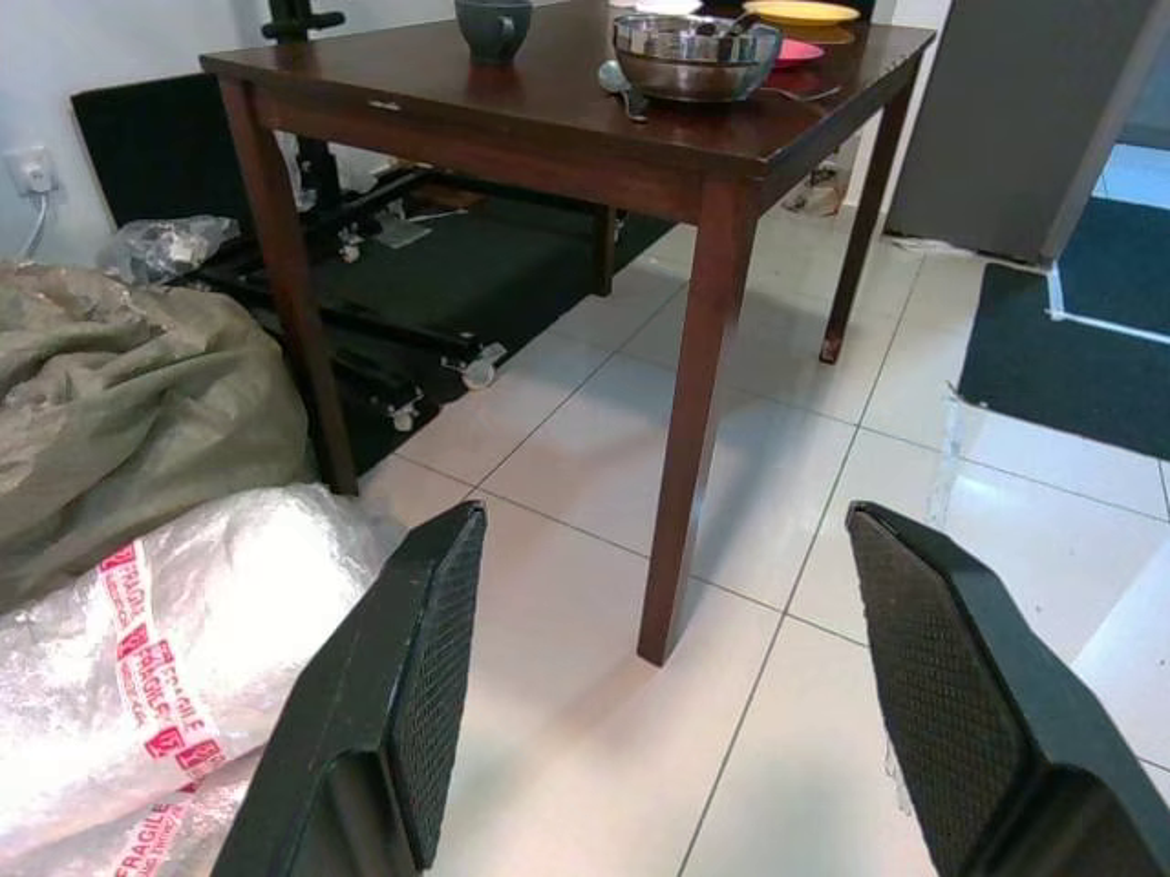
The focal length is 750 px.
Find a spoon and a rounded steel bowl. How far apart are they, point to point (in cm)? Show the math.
Spoon: at (613, 79), depth: about 76.4 cm
Rounded steel bowl: at (695, 55), depth: about 66.6 cm
Offset across the image: about 7.3 cm
Depth offset = 76.4 - 66.6 = 9.8 cm
Straight-line distance = sqrt(offset across the image^2 + depth offset^2) = sqrt(7.3^2 + 9.8^2) = 12.2 cm
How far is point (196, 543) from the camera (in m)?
0.748
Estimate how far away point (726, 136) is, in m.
0.640
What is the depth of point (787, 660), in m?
0.996
